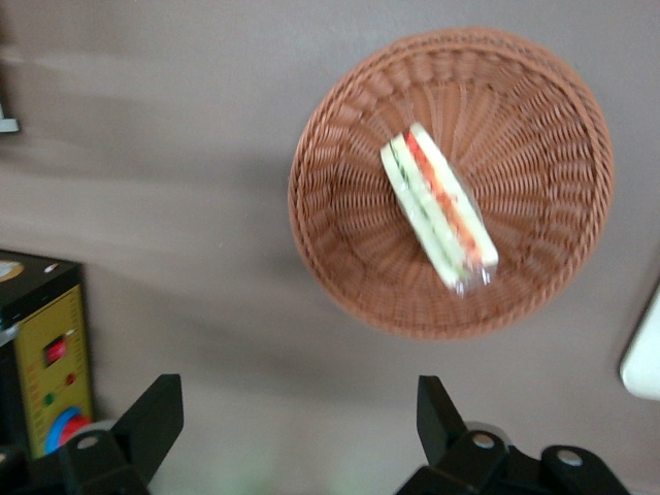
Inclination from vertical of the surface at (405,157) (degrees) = 45
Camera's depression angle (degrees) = 70
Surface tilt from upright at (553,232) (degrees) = 33
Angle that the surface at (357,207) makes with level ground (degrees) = 6
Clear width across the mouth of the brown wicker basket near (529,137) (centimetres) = 27.5
